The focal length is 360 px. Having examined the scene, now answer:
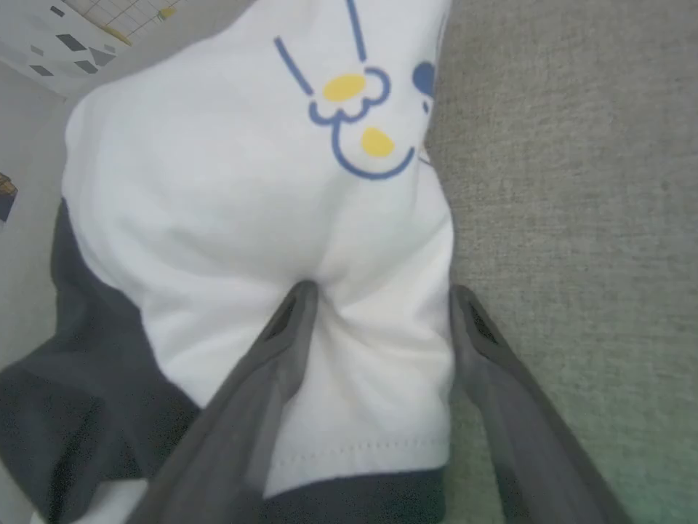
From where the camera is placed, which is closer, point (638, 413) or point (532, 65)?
point (638, 413)

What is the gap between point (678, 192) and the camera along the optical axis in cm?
6.9

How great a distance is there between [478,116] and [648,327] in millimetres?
71

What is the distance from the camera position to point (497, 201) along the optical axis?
9.5 cm

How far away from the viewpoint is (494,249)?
92 mm

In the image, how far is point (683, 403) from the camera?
0.205 feet

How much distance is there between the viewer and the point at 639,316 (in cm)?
7.0

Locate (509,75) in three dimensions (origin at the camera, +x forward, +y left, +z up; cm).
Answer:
(9.9, -4.6, 5.4)

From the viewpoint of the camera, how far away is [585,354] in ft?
0.244

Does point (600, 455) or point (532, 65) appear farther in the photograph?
point (532, 65)

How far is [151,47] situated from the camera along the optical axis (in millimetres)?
279

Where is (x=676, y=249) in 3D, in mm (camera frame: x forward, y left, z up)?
(68, -68, 3)

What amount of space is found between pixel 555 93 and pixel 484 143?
0.021 metres

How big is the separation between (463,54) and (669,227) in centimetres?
8.0

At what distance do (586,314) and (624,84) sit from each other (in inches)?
2.21

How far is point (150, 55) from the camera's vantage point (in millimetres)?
275

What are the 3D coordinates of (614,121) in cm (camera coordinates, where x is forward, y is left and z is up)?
(7.9, -6.3, 3.3)

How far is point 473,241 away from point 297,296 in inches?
2.06

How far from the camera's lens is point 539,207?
0.286 feet

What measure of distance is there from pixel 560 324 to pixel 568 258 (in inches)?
0.62
